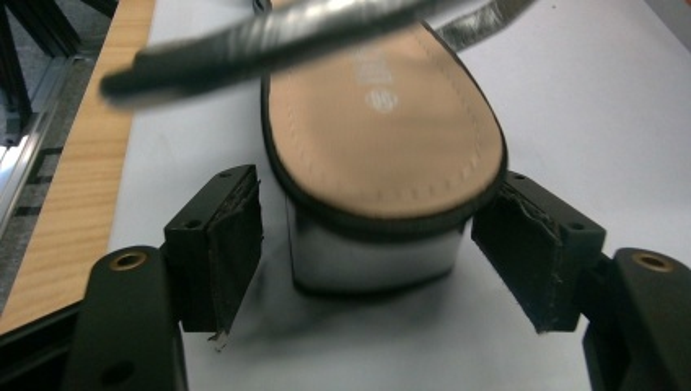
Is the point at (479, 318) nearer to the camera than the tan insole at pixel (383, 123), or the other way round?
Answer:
tan insole at pixel (383, 123)
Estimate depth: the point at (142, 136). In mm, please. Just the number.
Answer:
136
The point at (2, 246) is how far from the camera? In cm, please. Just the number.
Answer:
74.0
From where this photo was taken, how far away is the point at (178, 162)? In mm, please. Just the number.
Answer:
130
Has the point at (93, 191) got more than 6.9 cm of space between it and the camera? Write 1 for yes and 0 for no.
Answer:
1
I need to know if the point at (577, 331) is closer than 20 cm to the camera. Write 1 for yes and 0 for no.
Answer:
1
